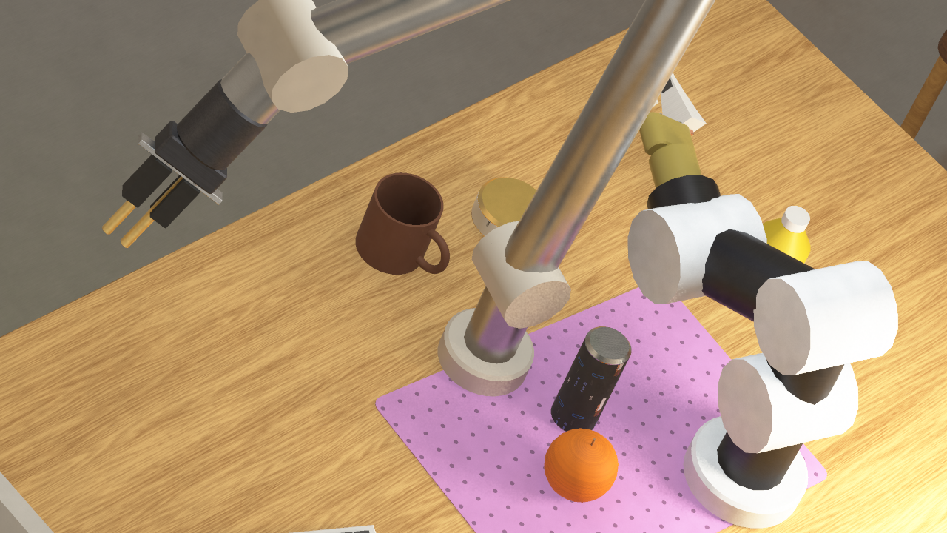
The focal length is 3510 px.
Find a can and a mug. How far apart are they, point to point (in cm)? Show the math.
Can: pixel (591, 379), depth ≈ 381.8 cm
Mug: pixel (402, 226), depth ≈ 391.1 cm
Gap in the image plane ≈ 26.7 cm
Depth gap = 391.1 − 381.8 = 9.3 cm
Distance = √(gap in the image plane² + depth gap²) = √(26.7² + 9.3²) = 28.3 cm
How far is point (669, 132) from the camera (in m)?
3.87
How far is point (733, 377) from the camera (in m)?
3.79
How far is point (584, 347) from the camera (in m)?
3.81
